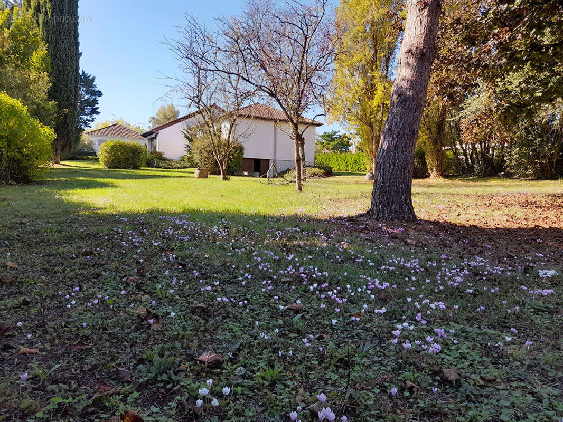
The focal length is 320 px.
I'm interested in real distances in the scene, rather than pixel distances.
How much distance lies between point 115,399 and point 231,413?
604 mm

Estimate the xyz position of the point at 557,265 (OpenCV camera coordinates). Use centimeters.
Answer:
(369, 73, 428)

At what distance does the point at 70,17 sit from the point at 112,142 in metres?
10.6

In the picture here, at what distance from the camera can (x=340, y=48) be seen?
15.0 m

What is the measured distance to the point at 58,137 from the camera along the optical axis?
1048 inches

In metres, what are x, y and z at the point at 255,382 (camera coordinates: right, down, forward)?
(-0.15, 0.96, 1.79)

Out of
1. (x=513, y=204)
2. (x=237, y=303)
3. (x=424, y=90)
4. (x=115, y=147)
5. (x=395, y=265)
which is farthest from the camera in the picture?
(x=115, y=147)

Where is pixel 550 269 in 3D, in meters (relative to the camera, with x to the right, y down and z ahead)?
(3.44, 0.75, 4.09)

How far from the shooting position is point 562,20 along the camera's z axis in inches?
305

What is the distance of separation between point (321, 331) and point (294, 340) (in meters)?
0.25

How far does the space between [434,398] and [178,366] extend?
1.45 metres

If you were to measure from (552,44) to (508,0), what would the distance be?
1.66 meters

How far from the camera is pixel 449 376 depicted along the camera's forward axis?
185 centimetres

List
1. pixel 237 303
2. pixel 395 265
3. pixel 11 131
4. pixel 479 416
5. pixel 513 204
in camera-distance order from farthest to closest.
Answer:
pixel 11 131
pixel 513 204
pixel 395 265
pixel 237 303
pixel 479 416

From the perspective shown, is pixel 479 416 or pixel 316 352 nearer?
pixel 479 416

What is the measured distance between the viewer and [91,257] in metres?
3.92

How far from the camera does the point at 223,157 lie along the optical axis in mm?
22625

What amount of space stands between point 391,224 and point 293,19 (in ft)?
29.4

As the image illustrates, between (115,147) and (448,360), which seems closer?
(448,360)

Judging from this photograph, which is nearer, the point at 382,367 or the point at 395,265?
the point at 382,367

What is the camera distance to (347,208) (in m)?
8.91

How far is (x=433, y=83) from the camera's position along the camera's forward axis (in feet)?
32.6

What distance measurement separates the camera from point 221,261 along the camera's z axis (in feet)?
13.0
